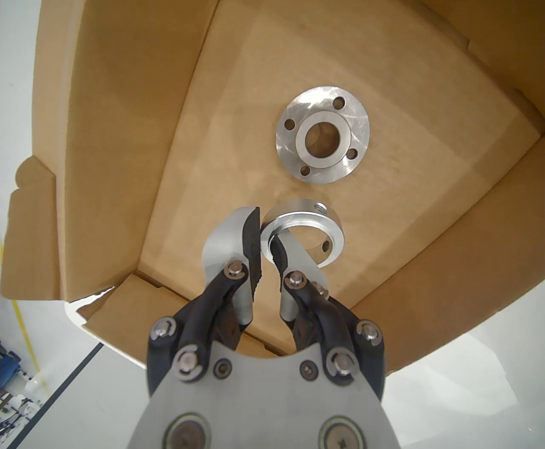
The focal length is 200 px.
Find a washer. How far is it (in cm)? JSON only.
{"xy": [330, 105], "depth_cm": 11.3}
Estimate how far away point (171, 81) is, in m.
0.120
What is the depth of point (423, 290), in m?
0.131
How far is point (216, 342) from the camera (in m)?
0.067
